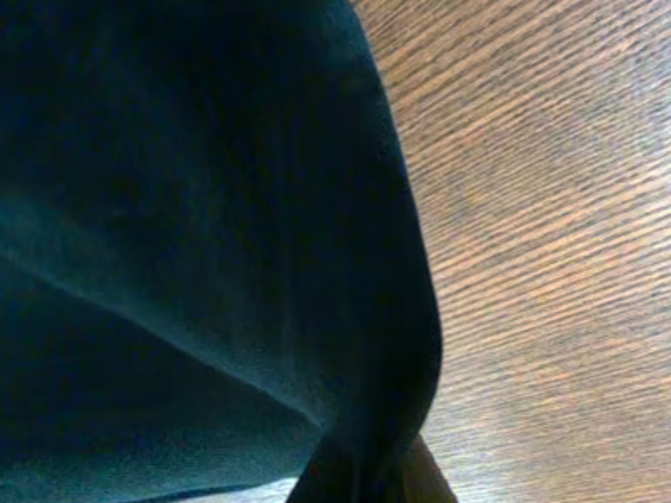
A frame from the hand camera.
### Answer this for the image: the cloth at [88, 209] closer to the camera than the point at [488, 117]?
No

